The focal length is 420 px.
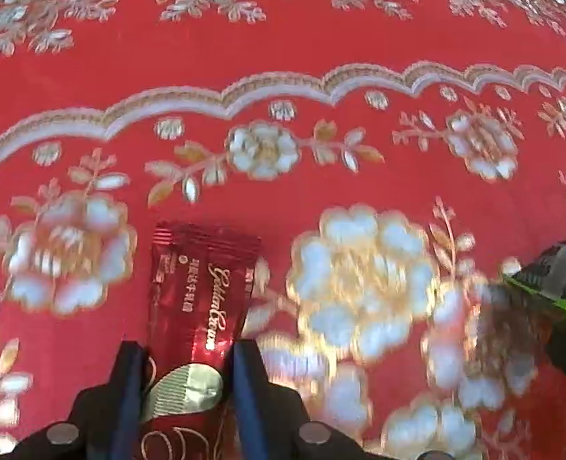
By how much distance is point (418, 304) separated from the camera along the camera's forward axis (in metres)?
0.15

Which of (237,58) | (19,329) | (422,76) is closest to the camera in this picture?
(19,329)

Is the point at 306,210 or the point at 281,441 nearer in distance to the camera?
the point at 281,441

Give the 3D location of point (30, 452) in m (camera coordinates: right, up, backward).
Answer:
(-0.046, -0.043, -0.061)

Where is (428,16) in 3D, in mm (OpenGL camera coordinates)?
(105, 141, -245)

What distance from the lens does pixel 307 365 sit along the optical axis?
132 mm

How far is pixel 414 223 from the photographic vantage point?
0.17 m

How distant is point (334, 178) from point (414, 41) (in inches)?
4.89

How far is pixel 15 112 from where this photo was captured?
15.3 cm

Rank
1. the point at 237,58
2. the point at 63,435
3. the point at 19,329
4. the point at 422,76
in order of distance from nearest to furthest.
the point at 63,435 → the point at 19,329 → the point at 237,58 → the point at 422,76

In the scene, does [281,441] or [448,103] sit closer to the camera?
[281,441]

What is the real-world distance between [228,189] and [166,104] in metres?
0.05

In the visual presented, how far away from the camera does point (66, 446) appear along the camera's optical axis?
0.214 ft

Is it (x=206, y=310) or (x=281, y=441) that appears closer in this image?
(x=281, y=441)

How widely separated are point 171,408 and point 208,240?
2.12 inches

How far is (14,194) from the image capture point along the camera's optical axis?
13.6cm

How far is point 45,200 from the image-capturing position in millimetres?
138

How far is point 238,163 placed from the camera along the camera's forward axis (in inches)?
6.34

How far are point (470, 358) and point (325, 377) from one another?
60 millimetres

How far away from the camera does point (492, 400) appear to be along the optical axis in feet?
0.46

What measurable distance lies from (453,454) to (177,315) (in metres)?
0.11

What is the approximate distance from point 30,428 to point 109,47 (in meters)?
0.17

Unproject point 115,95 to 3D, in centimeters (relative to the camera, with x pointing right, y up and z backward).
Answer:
(-7.1, 6.0, -16.6)
